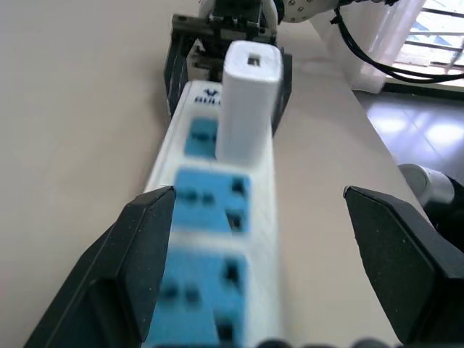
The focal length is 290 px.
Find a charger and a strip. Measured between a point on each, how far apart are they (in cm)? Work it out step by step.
Charger: pixel (250, 101), depth ≈ 11.2 cm
Strip: pixel (218, 210), depth ≈ 12.0 cm
Gap across the image ≈ 4.5 cm
Depth gap = 12.0 − 11.2 = 0.8 cm
Distance = √(gap across the image² + depth gap²) = √(4.5² + 0.8²) = 4.6 cm
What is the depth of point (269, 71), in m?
0.11
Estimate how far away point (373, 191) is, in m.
0.09
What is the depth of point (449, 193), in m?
0.34
